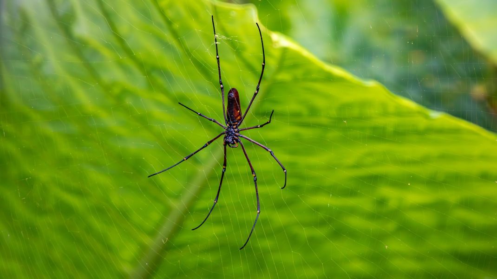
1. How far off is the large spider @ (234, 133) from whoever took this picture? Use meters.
0.455 meters
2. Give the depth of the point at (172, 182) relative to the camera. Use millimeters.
339 millimeters
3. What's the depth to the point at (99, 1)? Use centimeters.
33.1 centimeters
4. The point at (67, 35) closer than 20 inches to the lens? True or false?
True
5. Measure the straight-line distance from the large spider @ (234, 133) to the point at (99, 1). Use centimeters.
15.4 centimeters
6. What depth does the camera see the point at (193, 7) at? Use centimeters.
33.0 centimeters
